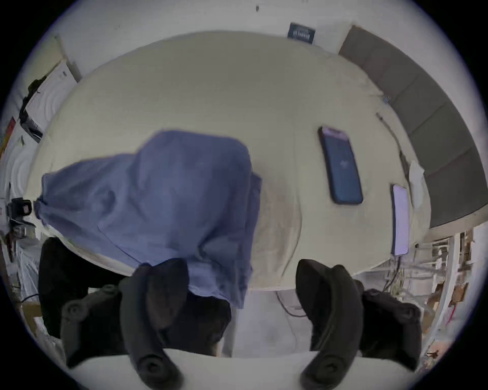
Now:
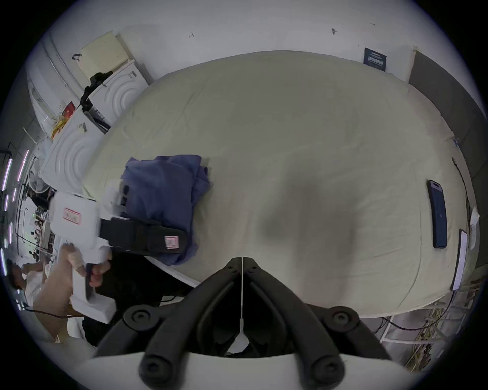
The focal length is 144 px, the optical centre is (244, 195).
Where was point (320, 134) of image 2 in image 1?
[169, 105]
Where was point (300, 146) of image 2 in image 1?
[147, 120]
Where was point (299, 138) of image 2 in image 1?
[149, 114]
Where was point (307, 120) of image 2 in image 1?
[164, 95]
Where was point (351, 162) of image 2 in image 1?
[190, 122]
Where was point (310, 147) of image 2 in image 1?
[155, 119]
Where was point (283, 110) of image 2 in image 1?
[149, 92]
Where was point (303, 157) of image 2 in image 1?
[145, 130]
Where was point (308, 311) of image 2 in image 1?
on the gripper
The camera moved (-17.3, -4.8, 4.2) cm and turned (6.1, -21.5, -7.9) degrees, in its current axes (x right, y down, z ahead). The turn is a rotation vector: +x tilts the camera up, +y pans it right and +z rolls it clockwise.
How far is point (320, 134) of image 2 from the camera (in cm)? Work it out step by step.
In image 1: (169, 105)
Lens distortion: too large to triangulate
Depth by eye ≈ 23.5 cm
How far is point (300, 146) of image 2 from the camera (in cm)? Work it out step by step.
In image 1: (147, 120)
Lens distortion: too large to triangulate
Depth by eye ≈ 23.5 cm
